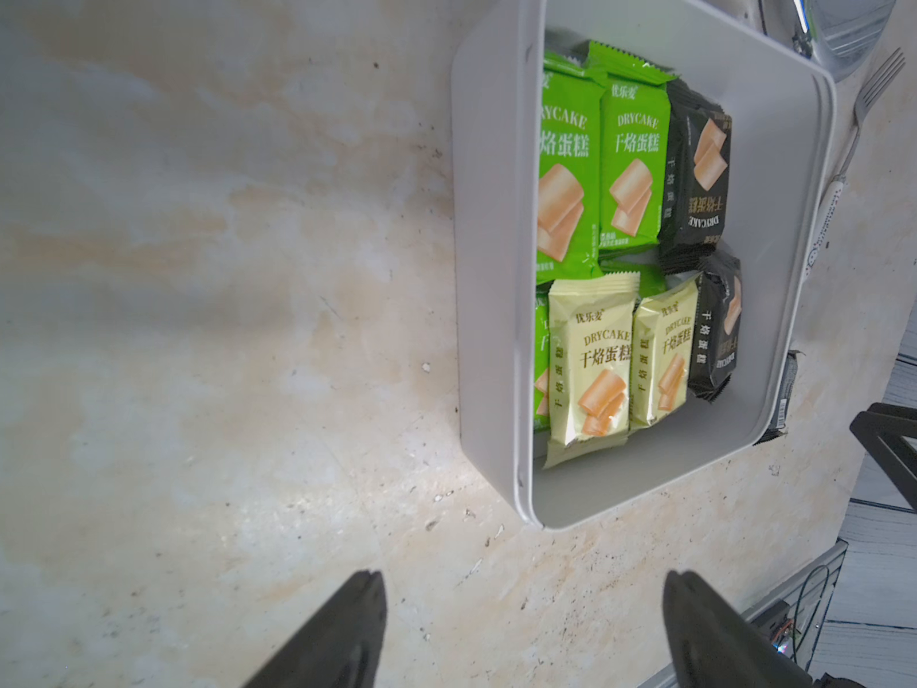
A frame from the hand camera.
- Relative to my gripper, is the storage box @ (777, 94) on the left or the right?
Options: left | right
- right
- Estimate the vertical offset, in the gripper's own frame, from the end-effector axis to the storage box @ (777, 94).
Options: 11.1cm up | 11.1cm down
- 11.1cm up
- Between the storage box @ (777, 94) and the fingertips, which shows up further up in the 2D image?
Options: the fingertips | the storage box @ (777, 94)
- the storage box @ (777, 94)
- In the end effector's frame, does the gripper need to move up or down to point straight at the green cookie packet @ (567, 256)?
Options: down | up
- up
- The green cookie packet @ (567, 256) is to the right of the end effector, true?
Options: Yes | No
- Yes
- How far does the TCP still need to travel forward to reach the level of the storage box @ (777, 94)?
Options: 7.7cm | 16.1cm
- 16.1cm
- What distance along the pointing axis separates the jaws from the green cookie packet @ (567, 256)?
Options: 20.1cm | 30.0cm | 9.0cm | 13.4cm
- 9.0cm
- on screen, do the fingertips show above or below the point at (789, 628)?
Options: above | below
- above
